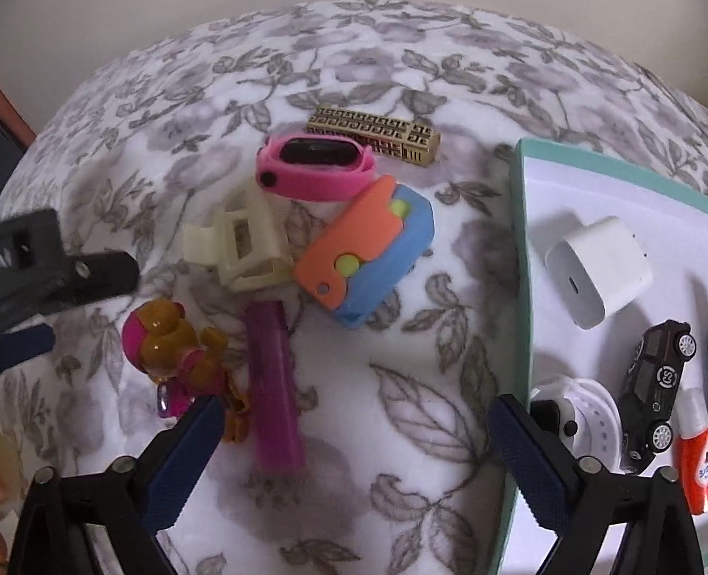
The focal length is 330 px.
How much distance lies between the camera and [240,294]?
0.542 feet

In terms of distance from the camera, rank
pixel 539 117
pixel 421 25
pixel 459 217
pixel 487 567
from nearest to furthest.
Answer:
pixel 487 567, pixel 459 217, pixel 539 117, pixel 421 25

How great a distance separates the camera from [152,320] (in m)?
0.126

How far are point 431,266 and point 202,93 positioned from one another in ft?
0.923

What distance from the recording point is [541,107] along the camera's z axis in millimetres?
190

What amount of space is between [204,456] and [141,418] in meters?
0.096

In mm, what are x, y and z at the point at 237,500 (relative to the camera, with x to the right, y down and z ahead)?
(-56, 101, 125)

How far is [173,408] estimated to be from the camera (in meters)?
0.121

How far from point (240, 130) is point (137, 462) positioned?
23.0 centimetres

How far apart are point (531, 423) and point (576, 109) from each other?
246 mm

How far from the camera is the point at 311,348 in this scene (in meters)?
0.149

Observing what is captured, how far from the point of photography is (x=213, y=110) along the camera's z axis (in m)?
0.234

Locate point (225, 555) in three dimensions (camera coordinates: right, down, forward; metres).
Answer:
(-0.065, 0.133, 0.113)

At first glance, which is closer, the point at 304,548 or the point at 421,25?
the point at 304,548

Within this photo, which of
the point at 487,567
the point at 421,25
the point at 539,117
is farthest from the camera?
the point at 421,25

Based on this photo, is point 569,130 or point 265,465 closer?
point 265,465

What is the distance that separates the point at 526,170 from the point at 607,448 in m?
0.150

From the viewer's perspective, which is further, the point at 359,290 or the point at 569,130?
the point at 569,130

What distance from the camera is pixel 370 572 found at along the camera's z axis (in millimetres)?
105

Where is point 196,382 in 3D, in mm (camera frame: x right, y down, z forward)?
(-67, 40, 123)

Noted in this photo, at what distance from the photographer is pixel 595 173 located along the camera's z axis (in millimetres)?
145

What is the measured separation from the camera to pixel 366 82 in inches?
8.52

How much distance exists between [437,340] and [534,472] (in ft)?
0.261
